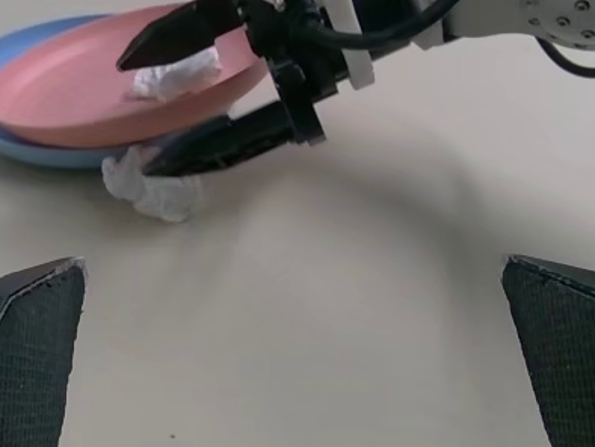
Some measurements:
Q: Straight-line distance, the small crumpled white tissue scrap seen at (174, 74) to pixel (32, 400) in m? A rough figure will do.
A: Just about 0.29 meters.
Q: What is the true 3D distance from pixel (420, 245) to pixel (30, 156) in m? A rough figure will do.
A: The distance is about 0.21 meters.
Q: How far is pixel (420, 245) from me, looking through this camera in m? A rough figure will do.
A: I'd say 0.30 meters.
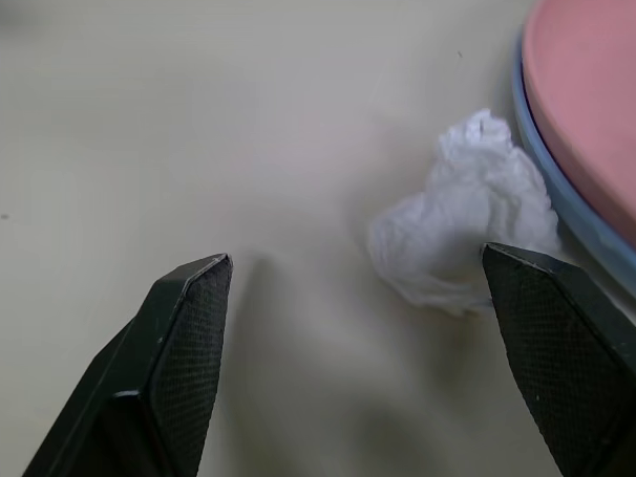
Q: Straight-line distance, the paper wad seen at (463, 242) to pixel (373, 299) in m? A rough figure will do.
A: Just about 0.03 meters.
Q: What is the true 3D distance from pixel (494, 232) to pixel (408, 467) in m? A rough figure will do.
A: The distance is about 0.06 meters.
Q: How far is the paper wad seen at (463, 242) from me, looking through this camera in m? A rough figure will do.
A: I'd say 0.11 meters.
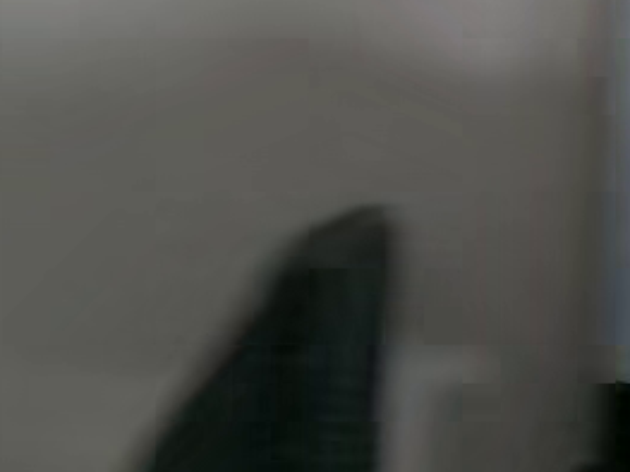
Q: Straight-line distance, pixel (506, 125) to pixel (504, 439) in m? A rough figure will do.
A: Just about 0.03 meters.
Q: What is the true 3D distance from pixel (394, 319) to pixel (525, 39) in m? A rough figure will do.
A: The distance is about 0.03 meters.
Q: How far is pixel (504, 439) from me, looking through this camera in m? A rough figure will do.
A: I'd say 0.10 meters.
